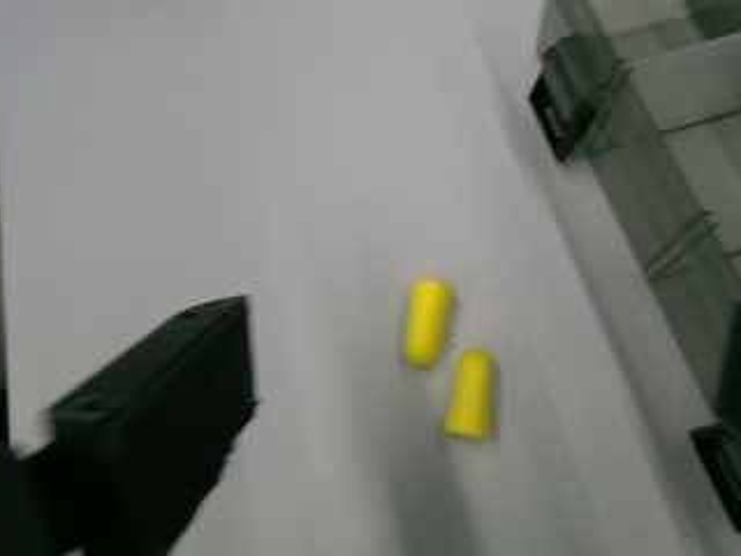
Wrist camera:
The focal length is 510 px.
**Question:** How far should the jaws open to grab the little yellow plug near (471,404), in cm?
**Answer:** 1.1

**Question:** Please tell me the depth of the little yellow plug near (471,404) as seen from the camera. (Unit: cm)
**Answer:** 13.6

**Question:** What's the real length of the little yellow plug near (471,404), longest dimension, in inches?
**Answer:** 0.9

